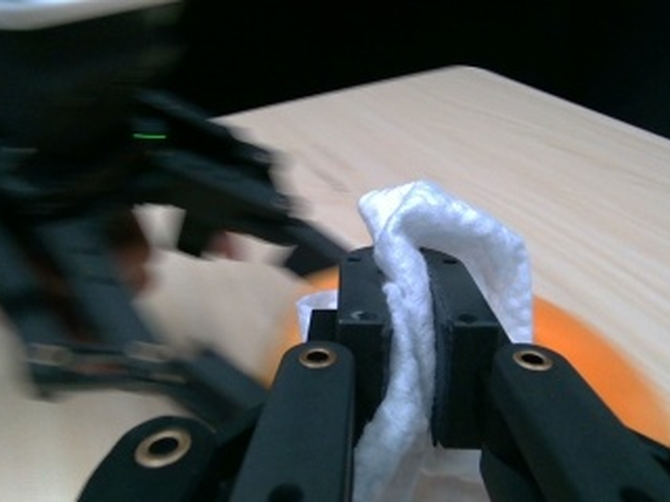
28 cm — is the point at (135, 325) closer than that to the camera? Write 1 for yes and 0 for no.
1
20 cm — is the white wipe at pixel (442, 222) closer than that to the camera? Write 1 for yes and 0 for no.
1
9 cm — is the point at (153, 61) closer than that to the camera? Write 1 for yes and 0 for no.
0
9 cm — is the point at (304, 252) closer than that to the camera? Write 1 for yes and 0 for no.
0
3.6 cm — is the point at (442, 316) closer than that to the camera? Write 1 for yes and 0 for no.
0
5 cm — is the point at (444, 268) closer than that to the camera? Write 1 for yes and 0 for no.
0
